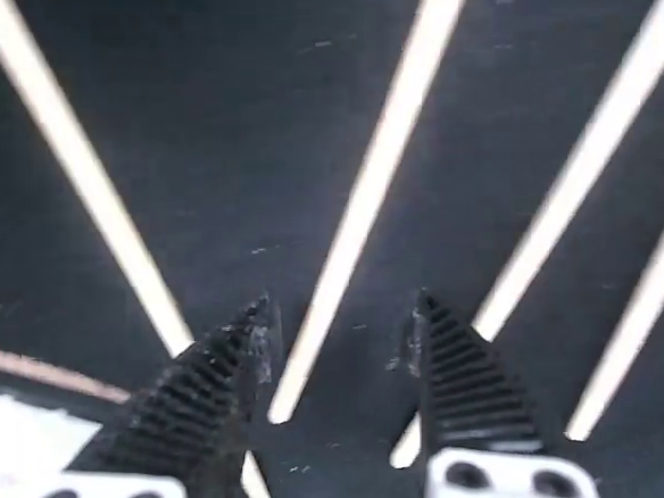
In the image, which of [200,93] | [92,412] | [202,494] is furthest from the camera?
[92,412]

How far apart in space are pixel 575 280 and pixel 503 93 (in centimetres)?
5.6

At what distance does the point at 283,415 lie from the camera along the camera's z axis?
0.16 m

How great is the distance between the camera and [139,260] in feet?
0.44

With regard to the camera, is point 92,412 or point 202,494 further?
point 92,412

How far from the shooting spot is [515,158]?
127 mm

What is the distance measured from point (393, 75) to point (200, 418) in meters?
0.08

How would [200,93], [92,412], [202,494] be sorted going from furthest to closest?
[92,412] → [200,93] → [202,494]

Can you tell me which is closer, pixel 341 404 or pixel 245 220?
pixel 245 220

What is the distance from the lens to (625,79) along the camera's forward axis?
12.0cm

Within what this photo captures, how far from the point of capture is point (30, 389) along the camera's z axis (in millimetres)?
151

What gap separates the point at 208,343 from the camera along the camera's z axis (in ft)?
0.36

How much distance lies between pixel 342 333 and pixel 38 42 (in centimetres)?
10.3

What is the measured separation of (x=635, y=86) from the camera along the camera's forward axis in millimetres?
121

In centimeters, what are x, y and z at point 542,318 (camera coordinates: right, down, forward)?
(5.9, 2.0, 14.7)

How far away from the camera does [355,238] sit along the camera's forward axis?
13.5 centimetres

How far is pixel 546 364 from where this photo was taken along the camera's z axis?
0.15 meters

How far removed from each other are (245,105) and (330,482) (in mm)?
125

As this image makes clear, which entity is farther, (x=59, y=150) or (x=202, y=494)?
(x=59, y=150)

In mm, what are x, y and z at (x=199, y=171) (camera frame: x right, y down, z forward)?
(-32, -19, 125)

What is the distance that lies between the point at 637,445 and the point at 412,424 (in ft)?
0.24

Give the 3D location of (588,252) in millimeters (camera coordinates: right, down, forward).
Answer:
(68, 1, 139)
